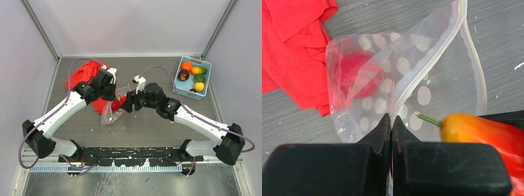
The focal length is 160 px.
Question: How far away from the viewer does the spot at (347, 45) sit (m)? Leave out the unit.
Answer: 0.300

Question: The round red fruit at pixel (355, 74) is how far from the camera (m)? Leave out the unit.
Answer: 0.301

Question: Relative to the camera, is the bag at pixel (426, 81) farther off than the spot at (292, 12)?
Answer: Yes.

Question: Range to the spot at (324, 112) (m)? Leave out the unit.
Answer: 0.312

